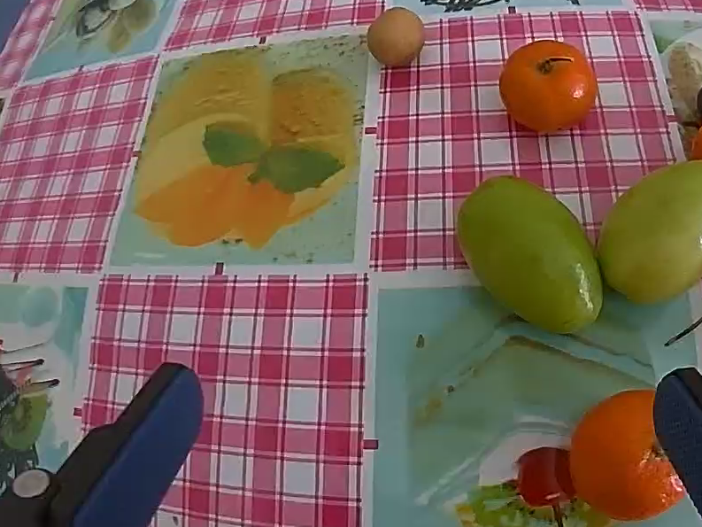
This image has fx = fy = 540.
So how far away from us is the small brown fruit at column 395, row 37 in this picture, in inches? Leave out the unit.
8.9
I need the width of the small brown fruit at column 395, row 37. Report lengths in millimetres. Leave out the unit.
26
